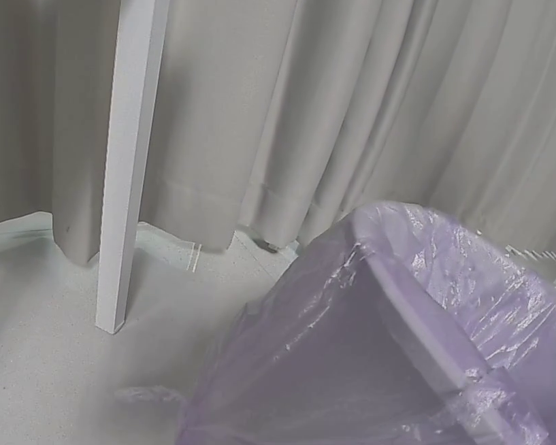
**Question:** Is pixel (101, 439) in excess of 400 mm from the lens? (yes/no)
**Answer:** No.

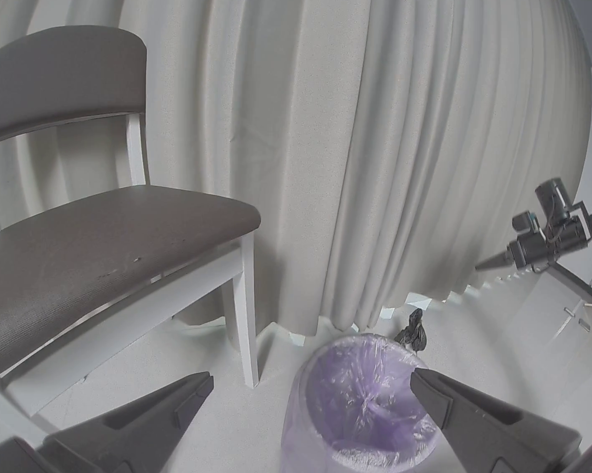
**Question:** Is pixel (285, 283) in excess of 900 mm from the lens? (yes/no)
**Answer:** No.

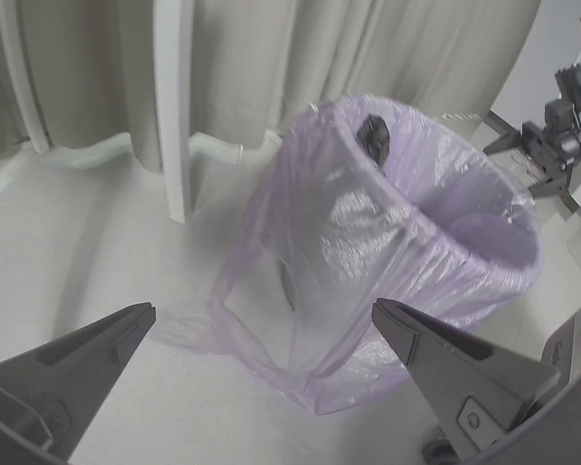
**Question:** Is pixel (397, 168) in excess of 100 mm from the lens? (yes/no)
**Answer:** Yes.

